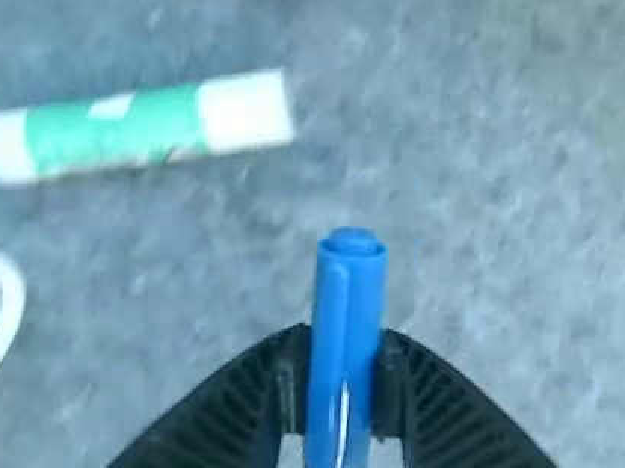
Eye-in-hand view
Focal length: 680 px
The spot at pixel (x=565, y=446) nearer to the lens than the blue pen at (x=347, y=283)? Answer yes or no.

no

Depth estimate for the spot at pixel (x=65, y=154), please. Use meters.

0.188

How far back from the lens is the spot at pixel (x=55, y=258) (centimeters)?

21.2

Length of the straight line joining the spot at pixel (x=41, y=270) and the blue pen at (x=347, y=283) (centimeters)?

12.9

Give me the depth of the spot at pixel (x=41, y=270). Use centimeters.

21.3

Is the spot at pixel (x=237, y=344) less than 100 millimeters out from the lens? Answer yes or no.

no

